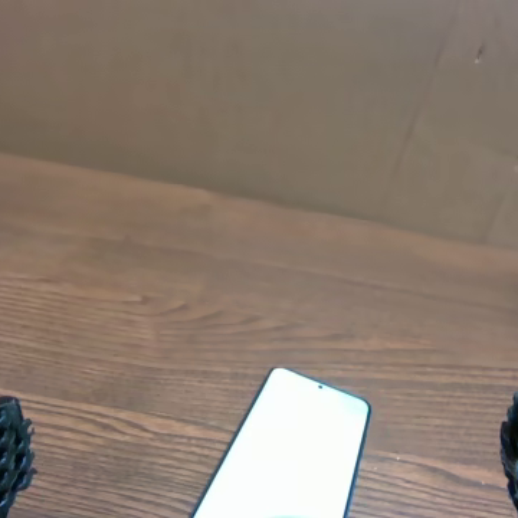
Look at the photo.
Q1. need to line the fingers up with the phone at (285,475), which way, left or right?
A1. Right, judging by the image.

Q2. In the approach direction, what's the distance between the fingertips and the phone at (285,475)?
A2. Approx. 0.113 meters.

